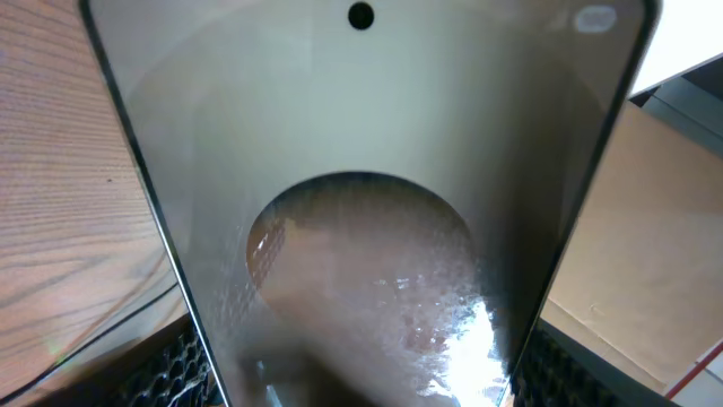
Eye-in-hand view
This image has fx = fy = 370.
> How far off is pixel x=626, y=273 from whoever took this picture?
I'd say 28.5 in.
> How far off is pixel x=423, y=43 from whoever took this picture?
I'd say 2.4 in.
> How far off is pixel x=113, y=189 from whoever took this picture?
I'd say 10.2 in.
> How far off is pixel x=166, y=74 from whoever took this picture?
I'd say 2.6 in.
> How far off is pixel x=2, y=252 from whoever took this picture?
I'd say 8.6 in.
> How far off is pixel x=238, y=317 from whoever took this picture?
I'd say 3.4 in.
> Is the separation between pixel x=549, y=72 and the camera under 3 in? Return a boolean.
True
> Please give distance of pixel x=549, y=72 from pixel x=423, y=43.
Roughly 0.9 in in a straight line.
